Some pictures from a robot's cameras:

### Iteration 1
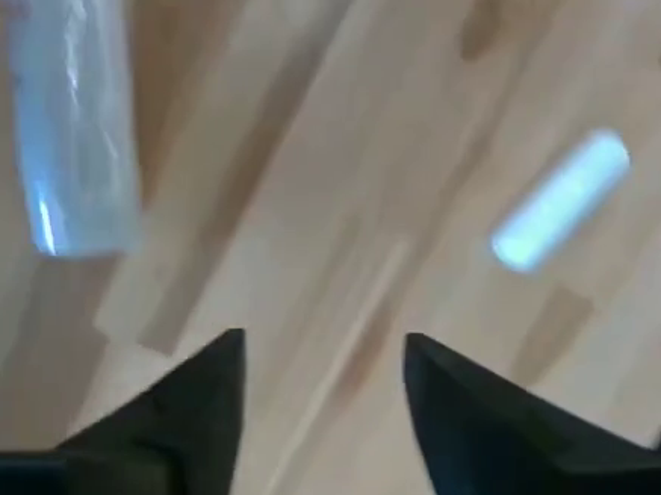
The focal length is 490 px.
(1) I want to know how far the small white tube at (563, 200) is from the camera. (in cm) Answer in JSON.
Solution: {"answer_cm": 25.8}
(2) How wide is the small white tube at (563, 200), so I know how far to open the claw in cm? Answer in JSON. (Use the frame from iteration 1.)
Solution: {"answer_cm": 3.2}

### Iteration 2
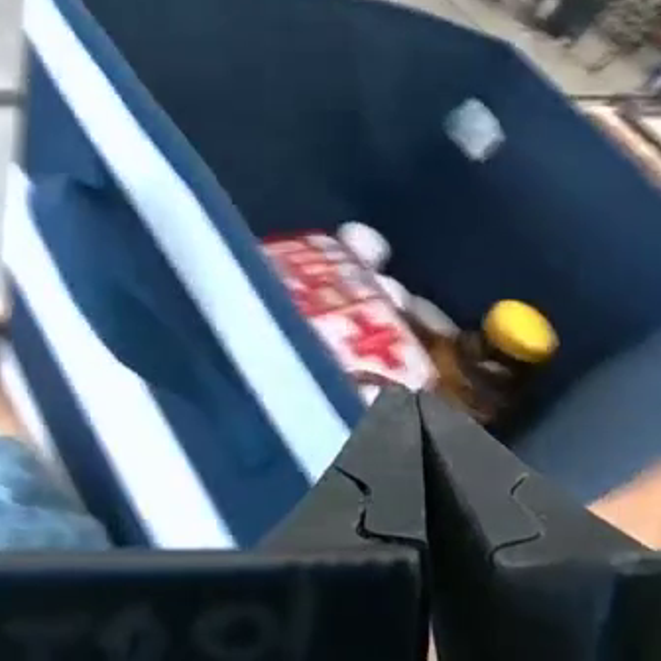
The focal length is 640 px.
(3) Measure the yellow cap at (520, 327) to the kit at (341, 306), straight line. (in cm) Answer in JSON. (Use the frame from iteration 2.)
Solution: {"answer_cm": 13.2}
